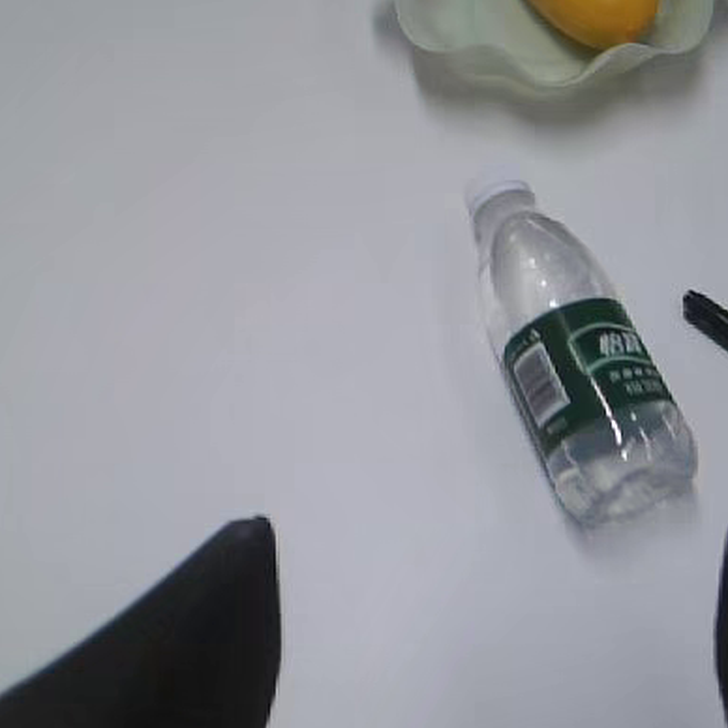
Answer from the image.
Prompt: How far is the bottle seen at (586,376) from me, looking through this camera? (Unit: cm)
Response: 34.9

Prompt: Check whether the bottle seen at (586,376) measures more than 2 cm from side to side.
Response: yes

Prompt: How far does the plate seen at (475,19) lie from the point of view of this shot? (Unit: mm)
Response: 536

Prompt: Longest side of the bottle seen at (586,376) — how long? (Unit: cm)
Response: 16.1

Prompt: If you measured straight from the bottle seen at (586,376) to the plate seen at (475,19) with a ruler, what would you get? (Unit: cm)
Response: 27.7

